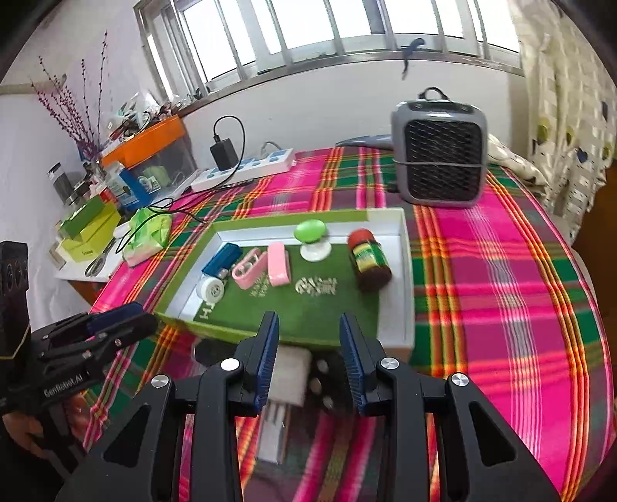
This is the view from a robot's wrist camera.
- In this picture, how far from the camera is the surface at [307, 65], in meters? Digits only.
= 0.460
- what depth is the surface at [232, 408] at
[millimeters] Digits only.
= 65
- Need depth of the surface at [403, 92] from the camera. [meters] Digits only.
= 0.461
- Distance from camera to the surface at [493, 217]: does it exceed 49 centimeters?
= no
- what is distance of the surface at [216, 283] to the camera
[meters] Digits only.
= 0.234
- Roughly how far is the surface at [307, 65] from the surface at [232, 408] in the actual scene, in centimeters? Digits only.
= 67.4
